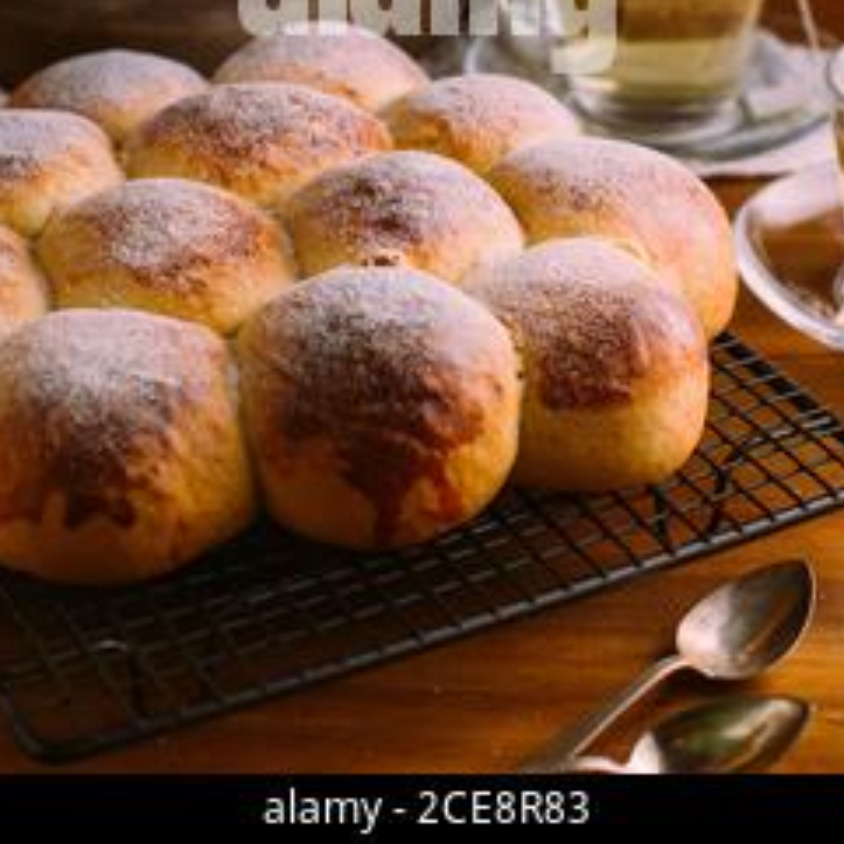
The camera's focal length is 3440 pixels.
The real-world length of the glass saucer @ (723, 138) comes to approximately 12.5 cm.
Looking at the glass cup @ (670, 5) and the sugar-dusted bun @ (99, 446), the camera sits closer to the sugar-dusted bun.
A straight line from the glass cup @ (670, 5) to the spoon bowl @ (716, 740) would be 36.5 cm long.
